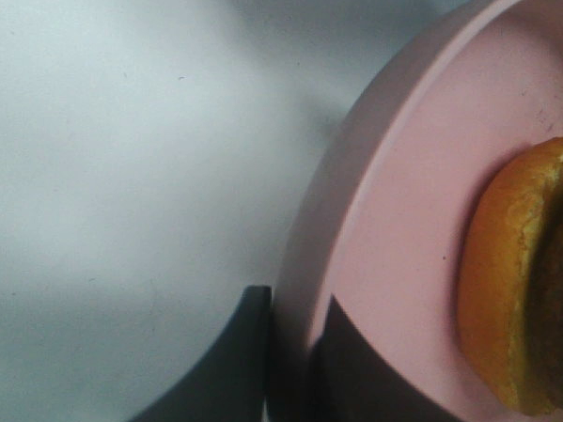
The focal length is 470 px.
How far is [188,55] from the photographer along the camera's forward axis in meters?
0.223

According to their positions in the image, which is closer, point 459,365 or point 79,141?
point 459,365

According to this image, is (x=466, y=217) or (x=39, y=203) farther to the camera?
(x=39, y=203)

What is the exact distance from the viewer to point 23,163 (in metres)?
0.195

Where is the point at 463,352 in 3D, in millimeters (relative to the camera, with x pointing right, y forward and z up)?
(65, 169, -50)

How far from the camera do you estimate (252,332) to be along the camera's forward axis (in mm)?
92

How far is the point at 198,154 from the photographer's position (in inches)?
9.31

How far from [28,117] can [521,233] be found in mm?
190

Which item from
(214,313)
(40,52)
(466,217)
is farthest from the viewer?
(214,313)

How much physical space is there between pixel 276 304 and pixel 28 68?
154 mm

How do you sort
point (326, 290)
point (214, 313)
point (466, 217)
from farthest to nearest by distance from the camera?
1. point (214, 313)
2. point (466, 217)
3. point (326, 290)

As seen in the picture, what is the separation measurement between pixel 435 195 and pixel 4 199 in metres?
0.169

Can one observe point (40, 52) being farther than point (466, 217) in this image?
Yes

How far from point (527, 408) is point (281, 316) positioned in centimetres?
10.6

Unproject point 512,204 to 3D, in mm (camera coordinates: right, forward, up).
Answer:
(76, 154, 2)

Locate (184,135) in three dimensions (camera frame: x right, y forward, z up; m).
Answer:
(-0.048, 0.230, 0.037)

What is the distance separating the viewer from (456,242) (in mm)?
166

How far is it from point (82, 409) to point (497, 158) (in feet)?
0.708

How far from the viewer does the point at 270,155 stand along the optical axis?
0.260 meters

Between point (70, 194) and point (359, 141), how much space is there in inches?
6.11

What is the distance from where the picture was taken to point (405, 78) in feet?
0.323

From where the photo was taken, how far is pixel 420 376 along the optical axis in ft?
0.519

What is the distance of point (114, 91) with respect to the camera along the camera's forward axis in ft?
0.684
